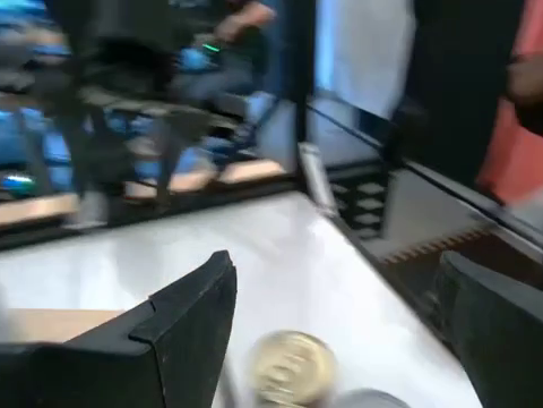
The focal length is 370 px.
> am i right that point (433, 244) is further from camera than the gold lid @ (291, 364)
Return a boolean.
true
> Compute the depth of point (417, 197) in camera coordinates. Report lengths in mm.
Maybe 2383 millimeters.
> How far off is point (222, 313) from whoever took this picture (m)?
Depth: 0.092 meters.
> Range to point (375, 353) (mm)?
Approximately 435 millimeters.
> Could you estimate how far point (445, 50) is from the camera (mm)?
2270 millimeters from the camera.
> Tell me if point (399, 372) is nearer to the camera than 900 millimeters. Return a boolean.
true
